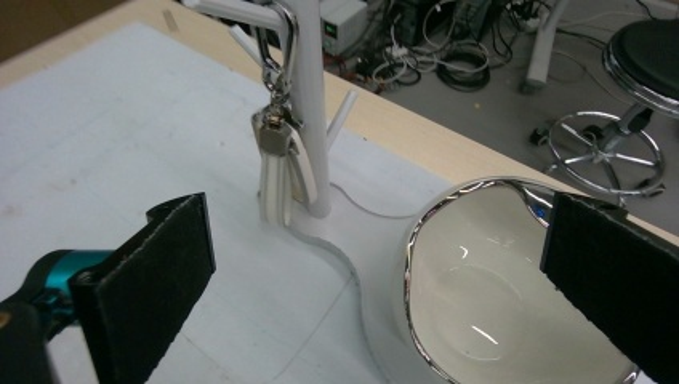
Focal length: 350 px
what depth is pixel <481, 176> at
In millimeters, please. I'd estimate 363 mm.
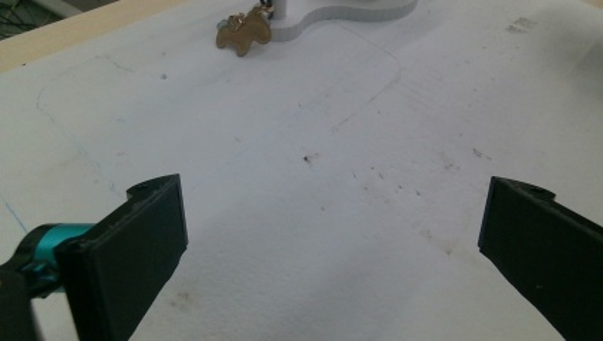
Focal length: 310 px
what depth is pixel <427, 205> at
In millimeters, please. I'd estimate 227 mm.
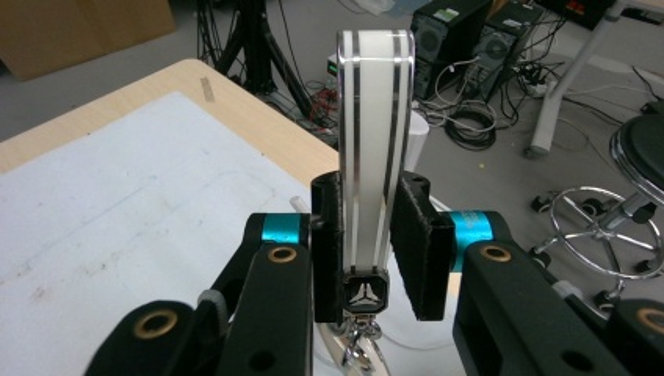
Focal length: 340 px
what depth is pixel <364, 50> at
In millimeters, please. I'd estimate 76 mm.
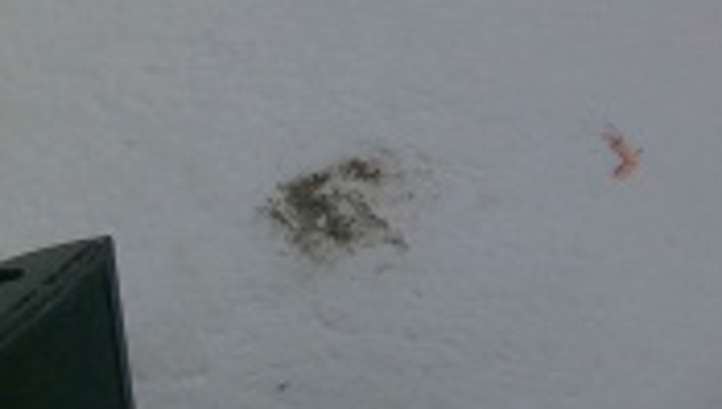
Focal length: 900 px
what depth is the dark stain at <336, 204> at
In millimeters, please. I'd estimate 156 mm.
